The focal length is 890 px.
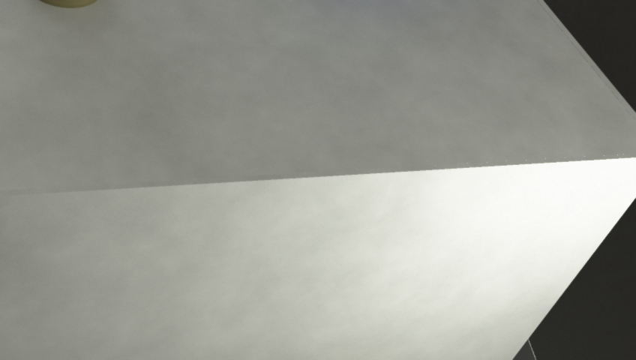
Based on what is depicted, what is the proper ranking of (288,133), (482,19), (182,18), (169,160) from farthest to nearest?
1. (482,19)
2. (182,18)
3. (288,133)
4. (169,160)

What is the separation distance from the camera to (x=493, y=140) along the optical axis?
0.596m

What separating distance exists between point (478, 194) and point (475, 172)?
0.025 metres

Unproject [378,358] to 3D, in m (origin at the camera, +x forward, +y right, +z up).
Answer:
(0.722, 0.049, -0.144)

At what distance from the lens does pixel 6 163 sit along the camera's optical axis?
1.511 feet

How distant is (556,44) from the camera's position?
0.712 m

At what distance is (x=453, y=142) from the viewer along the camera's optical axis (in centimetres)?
58.3

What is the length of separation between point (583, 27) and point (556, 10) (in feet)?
0.190

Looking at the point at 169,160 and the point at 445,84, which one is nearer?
the point at 169,160

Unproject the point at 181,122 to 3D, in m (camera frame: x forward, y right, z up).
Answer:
(0.521, -0.079, 0.033)

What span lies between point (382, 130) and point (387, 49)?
0.093 metres

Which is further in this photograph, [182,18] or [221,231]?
[182,18]

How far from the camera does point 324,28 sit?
0.633m

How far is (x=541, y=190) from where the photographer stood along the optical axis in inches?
24.38

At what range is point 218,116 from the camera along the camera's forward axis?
0.534m

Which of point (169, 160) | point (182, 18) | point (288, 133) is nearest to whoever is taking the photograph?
point (169, 160)

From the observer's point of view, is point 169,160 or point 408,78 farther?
point 408,78

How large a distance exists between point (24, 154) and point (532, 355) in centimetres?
71.2

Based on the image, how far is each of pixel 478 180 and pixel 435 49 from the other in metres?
0.122

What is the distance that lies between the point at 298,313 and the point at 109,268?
0.521 ft

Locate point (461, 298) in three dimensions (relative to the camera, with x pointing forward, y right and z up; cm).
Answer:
(69.6, 11.2, -9.3)

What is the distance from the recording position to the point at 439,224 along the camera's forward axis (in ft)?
1.987

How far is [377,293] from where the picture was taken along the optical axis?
0.645 metres
